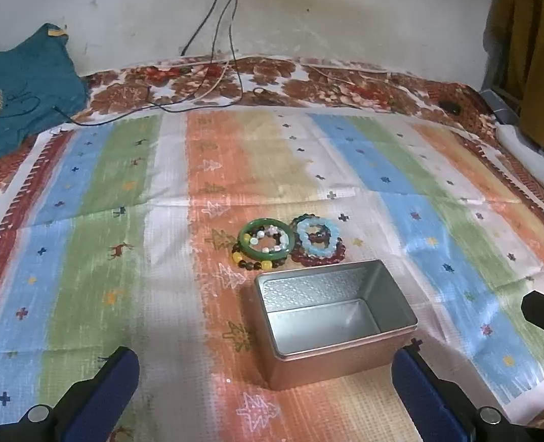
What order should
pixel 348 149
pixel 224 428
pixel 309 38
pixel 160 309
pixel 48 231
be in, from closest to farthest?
1. pixel 224 428
2. pixel 160 309
3. pixel 48 231
4. pixel 348 149
5. pixel 309 38

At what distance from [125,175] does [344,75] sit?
859 mm

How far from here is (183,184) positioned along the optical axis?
503 millimetres

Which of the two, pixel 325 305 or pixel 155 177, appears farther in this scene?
pixel 155 177

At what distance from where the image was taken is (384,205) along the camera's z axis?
508 mm

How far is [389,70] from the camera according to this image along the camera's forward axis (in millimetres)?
1115

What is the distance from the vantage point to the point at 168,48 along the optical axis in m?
0.951

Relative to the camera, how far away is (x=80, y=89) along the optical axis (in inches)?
30.73

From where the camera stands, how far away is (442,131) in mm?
905

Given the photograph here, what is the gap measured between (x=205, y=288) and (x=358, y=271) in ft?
0.562

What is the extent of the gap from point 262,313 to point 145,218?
0.256 metres

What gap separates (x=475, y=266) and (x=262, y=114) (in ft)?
1.968

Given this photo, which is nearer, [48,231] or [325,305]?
[325,305]

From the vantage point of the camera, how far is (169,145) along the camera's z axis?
0.603m

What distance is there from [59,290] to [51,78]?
2.694ft

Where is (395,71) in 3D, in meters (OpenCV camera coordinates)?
(0.512, -0.640, 1.125)

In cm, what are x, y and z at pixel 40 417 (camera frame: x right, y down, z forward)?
(-6.3, 5.0, 5.3)

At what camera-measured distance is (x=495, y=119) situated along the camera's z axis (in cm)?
101.7

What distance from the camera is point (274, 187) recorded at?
0.518 metres

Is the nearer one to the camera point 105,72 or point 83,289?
point 83,289

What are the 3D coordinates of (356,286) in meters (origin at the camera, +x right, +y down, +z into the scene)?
(0.096, 0.073, 0.338)

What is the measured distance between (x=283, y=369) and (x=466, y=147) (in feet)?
3.111

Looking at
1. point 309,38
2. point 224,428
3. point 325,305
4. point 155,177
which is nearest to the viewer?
point 224,428
